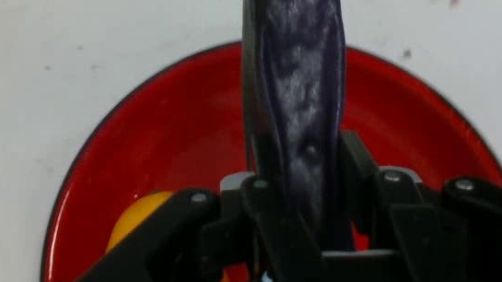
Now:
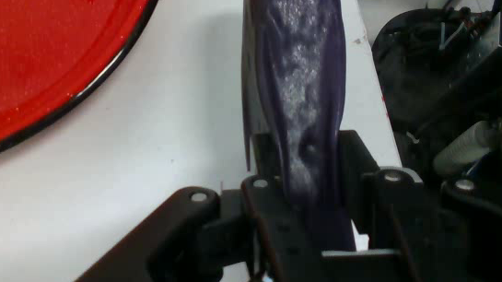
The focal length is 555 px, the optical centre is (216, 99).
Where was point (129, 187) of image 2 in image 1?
out of view
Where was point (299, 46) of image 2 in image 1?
moved
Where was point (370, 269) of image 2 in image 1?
on the gripper
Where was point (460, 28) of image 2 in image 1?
out of view
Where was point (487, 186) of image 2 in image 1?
on the gripper
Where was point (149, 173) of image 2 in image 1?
out of view
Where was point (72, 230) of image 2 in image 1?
out of view
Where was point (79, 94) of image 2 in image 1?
out of view
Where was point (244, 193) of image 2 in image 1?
on the gripper
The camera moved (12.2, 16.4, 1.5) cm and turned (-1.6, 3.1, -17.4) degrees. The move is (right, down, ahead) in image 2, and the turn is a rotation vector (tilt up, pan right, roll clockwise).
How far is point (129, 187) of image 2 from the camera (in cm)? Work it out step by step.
Match in image 1: out of view, so can't triangulate
Estimated depth ≈ 25.7 cm
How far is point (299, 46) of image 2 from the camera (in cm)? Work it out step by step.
Match in image 1: it moved, so can't triangulate
Estimated depth ≈ 18.9 cm
